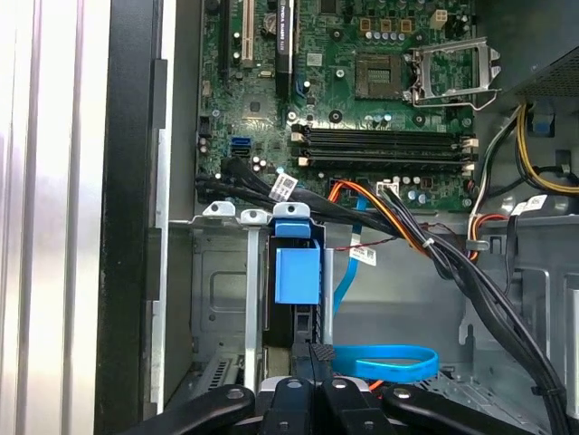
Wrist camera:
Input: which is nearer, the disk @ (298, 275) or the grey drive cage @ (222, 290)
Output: The disk, it seems.
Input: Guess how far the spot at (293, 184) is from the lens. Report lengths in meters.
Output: I'd say 0.239 m.
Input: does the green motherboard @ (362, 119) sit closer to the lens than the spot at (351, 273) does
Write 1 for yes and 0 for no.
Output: 0
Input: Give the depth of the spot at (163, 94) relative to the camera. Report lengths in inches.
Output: Depth: 6.3 in.
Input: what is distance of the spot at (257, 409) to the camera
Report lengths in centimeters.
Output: Approximately 10.8 cm.
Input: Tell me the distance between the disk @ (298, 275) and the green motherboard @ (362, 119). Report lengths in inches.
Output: Approximately 7.8 in.
